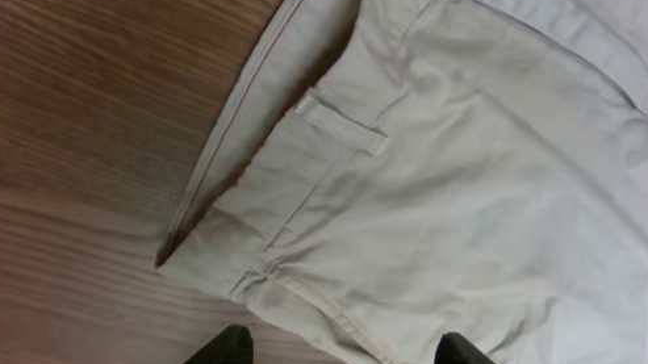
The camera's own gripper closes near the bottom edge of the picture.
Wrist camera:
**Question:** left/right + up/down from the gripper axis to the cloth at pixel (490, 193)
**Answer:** Move the gripper 9.1 cm right and 4.4 cm down.

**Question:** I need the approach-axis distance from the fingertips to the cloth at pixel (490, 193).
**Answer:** Around 17.1 cm forward.

